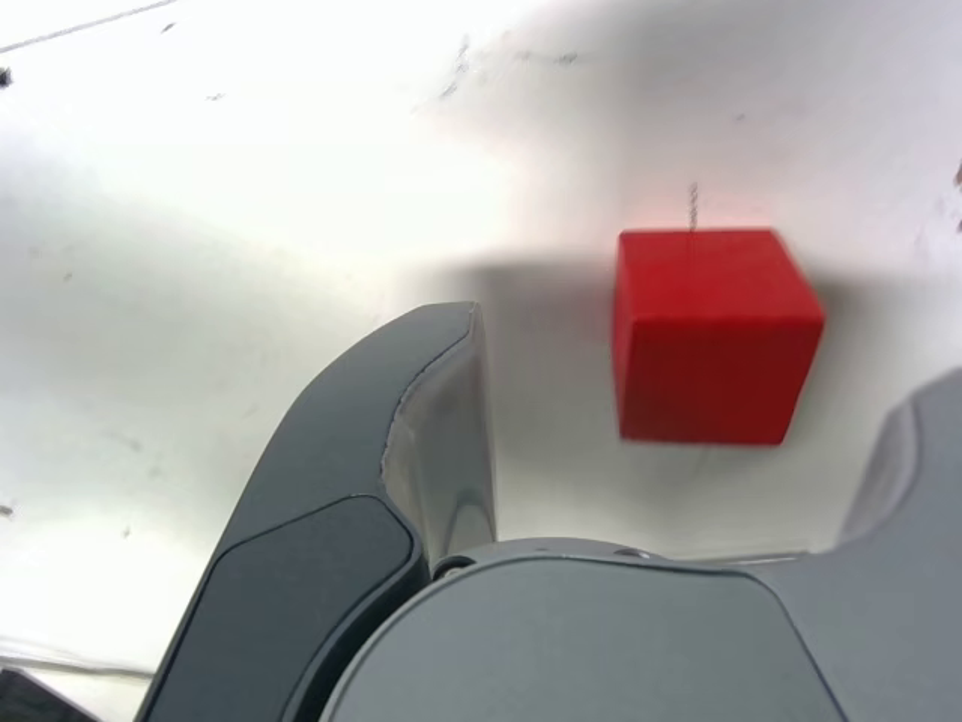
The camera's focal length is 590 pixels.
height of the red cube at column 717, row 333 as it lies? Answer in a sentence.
Its top is 4.2cm up.

